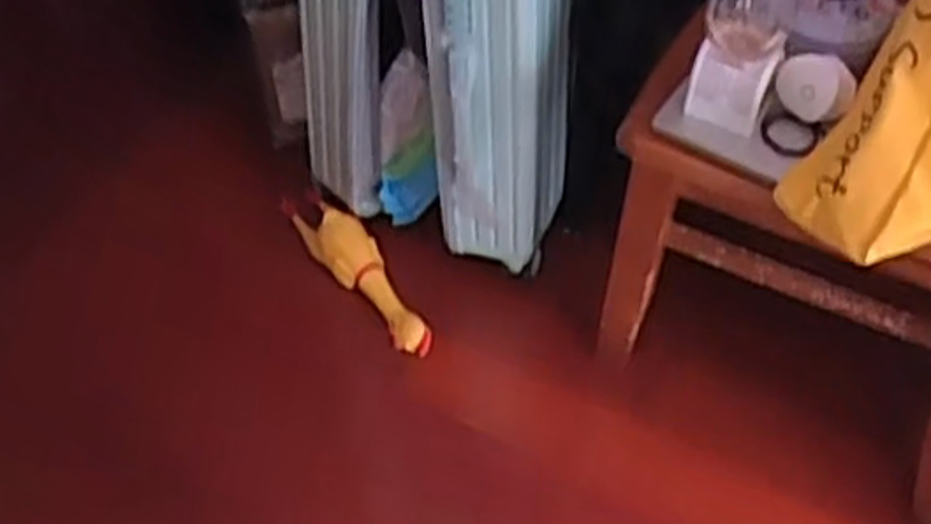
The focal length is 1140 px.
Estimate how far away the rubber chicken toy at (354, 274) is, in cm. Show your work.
Edges: (286, 200), (426, 354)
Physical span ≈ 29.7 cm
Apparent span = √((426 - 286)² + (354 - 200)²) = 208 px
Depth = focal length · physical span / apparent span = 1140 · 29.7 / 208 = 162.8 cm
